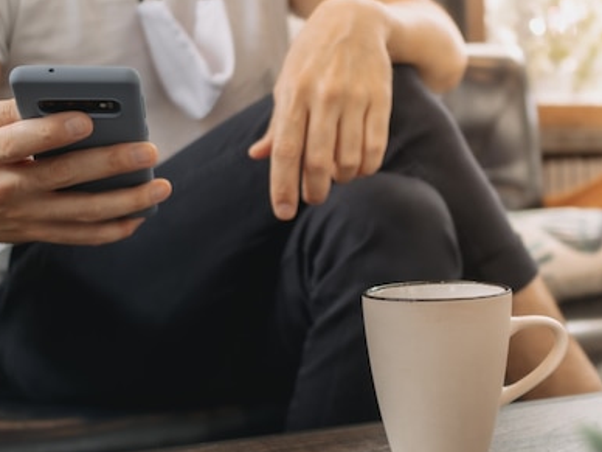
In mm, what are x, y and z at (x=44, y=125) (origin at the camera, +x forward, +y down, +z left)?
(656, -71, 180)

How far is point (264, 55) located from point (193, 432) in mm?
513

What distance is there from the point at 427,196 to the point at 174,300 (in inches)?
10.7

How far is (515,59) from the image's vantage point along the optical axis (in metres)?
1.88

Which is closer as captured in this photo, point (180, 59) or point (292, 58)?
point (292, 58)

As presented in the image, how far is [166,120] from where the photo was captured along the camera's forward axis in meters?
1.13

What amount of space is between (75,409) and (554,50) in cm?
185

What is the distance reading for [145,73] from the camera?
113cm

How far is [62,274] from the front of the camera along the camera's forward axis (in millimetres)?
911

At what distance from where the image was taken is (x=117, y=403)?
993 mm

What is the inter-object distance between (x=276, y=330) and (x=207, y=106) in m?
0.34

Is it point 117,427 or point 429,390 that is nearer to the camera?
point 429,390

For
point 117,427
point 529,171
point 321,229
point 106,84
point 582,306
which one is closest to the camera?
point 106,84

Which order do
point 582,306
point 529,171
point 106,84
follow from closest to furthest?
1. point 106,84
2. point 582,306
3. point 529,171

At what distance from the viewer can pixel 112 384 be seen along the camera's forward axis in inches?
38.0

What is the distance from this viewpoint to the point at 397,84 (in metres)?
0.86

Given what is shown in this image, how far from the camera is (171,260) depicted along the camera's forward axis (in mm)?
873

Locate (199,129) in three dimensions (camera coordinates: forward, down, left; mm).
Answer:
(1143, -118, 125)

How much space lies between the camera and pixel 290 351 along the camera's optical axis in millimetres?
912

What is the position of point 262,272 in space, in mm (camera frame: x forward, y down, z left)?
(902, 45, 37)

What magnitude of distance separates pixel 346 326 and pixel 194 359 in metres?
0.26

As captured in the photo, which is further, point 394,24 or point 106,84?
point 394,24

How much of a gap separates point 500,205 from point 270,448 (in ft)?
1.17
